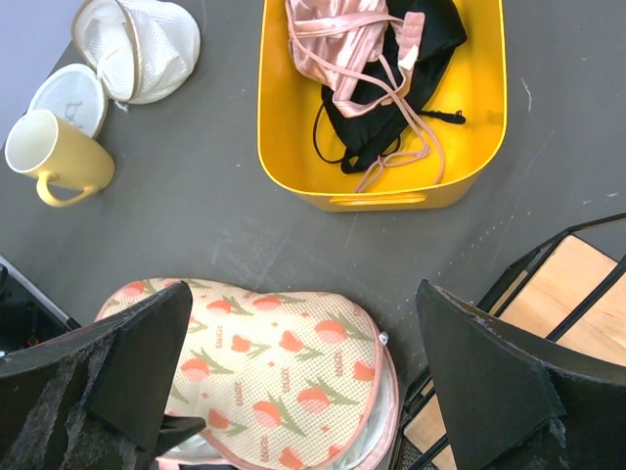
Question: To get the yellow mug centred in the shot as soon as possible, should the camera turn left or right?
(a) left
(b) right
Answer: a

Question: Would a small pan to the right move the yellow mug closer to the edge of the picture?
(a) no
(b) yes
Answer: b

